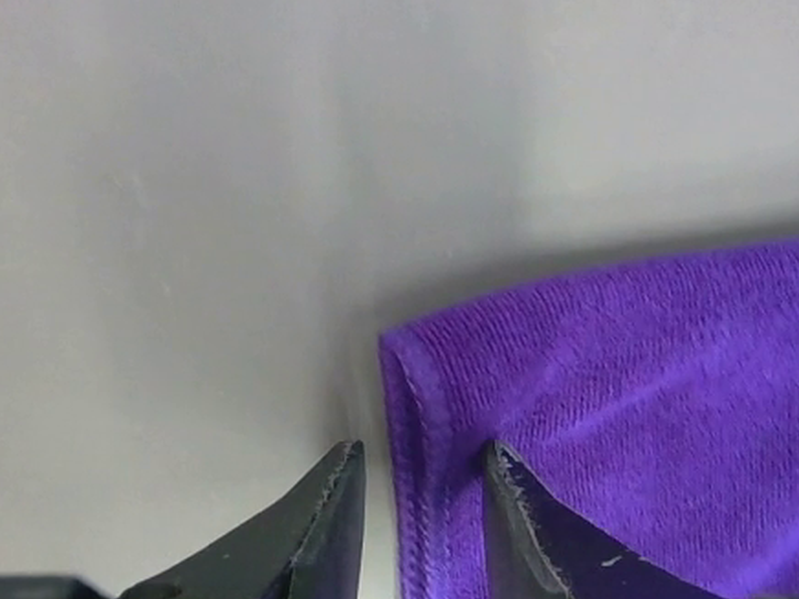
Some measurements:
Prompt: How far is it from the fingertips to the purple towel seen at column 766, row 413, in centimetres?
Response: 8.3 cm

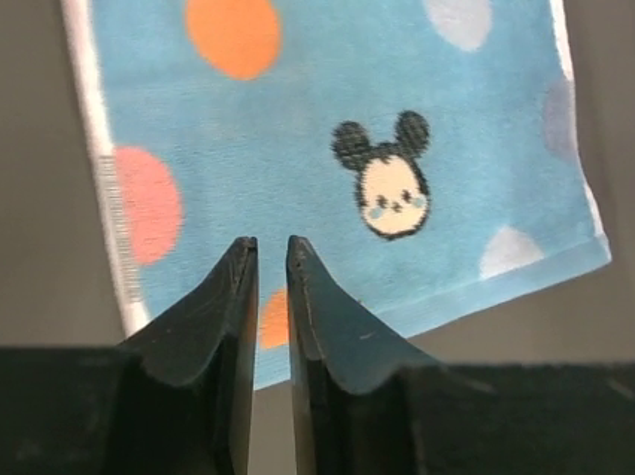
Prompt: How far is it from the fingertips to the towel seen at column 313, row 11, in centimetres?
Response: 15.6 cm

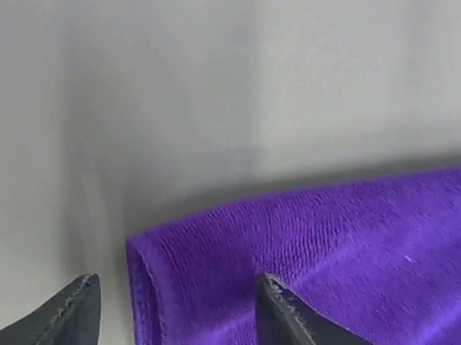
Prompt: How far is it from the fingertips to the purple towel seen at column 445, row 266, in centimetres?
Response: 10.2 cm

